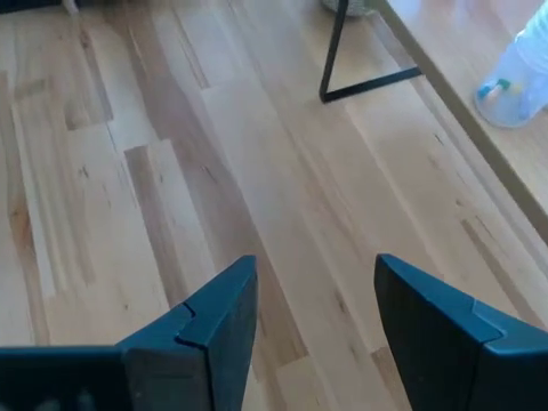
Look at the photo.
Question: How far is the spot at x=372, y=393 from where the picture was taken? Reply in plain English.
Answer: Around 27.4 cm.

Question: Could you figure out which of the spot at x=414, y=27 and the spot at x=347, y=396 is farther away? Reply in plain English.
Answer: My answer is the spot at x=347, y=396.

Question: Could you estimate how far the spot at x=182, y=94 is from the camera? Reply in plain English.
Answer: About 38.1 cm.

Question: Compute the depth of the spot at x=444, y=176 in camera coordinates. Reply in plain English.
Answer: 35.7 cm or so.

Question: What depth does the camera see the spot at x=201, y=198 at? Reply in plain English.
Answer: The spot at x=201, y=198 sits about 33.4 cm away.

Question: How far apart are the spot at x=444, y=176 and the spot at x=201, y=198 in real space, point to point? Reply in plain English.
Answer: Looks like 23.4 cm.

